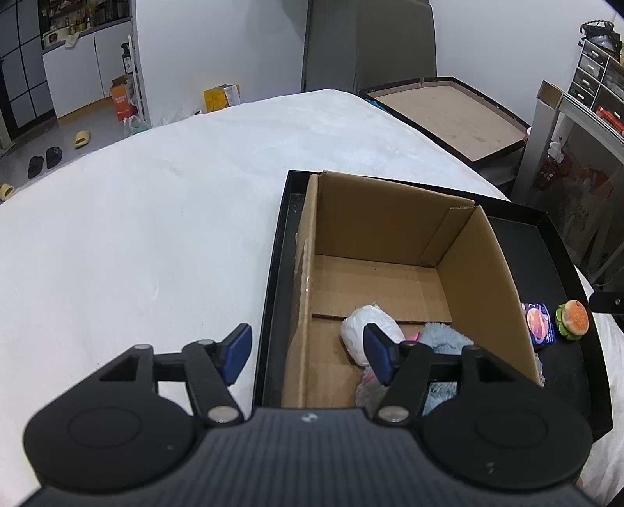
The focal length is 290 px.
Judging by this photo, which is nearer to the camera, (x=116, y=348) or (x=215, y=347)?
(x=215, y=347)

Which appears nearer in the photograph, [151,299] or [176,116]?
[151,299]

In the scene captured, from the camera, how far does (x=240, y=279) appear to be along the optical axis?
0.275m

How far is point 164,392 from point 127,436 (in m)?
0.178

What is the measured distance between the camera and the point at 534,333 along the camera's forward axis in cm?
22.6

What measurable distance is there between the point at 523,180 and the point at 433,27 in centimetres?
63.9

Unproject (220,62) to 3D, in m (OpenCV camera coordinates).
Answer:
(-0.432, -0.977, 1.155)

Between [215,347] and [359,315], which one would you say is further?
[359,315]

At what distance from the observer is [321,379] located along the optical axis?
0.673 feet

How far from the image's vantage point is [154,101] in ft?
3.628

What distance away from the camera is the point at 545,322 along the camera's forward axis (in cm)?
23.3

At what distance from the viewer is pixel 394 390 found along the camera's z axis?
2.70 inches

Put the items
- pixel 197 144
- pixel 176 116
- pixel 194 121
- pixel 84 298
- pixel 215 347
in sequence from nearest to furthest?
1. pixel 215 347
2. pixel 84 298
3. pixel 197 144
4. pixel 194 121
5. pixel 176 116

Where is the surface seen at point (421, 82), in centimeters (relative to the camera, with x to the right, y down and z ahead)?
(33.0, -50.9, 67.7)

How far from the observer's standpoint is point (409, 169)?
422 millimetres

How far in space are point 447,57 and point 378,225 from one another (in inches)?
36.28

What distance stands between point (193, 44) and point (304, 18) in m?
0.623

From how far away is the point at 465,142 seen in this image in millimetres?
540

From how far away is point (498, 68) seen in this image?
0.604m

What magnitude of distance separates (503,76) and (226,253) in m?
0.941

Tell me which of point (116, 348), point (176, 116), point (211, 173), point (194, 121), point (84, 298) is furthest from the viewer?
point (176, 116)

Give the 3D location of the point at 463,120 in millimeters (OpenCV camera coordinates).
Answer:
(398, -354, 599)

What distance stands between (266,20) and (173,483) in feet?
5.440
